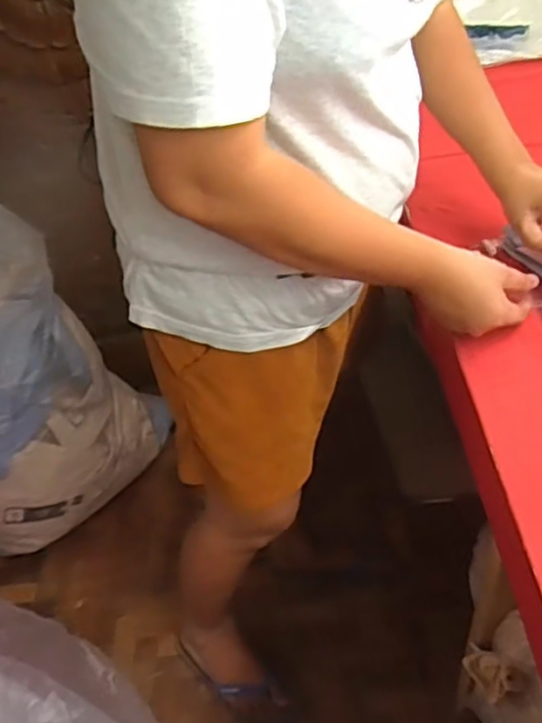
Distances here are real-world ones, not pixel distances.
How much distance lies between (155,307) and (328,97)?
11.75 inches

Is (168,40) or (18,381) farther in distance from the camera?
(18,381)

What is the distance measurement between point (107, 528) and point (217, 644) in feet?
1.41

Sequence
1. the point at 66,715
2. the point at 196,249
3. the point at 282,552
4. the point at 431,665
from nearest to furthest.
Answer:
the point at 196,249, the point at 66,715, the point at 431,665, the point at 282,552

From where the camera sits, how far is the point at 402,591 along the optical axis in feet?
4.62

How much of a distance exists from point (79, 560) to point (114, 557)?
7.8 centimetres

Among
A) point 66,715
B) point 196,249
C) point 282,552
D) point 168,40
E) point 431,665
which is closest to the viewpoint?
point 168,40

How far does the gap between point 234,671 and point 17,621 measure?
1.410 feet

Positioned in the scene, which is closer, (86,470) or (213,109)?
(213,109)

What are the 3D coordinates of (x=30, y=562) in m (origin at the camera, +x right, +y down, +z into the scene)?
(-0.536, 0.452, 1.531)

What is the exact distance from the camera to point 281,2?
0.52 metres

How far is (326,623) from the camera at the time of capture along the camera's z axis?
136.3cm

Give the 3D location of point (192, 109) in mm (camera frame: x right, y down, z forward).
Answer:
(-56, -181, 489)

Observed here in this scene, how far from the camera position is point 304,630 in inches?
53.06

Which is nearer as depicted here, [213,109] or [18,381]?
[213,109]

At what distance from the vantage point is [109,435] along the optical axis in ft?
5.11

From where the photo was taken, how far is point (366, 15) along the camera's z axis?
1.843ft

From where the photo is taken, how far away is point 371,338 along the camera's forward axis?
160.1cm

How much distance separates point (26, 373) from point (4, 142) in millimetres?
503

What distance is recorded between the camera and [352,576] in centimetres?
142.8

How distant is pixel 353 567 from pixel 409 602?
14.0 centimetres

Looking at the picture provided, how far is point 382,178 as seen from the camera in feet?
2.28

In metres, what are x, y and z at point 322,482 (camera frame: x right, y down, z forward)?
(0.123, 0.287, 1.567)
